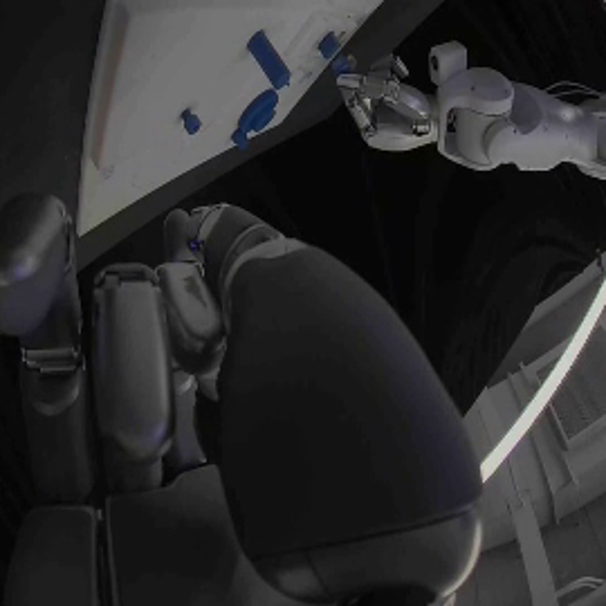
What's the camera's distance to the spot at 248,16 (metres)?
0.161

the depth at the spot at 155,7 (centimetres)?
10.7

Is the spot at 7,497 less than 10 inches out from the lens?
No

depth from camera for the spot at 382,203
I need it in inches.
36.5

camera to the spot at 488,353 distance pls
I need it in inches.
47.8

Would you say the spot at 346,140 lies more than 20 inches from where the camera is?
Yes

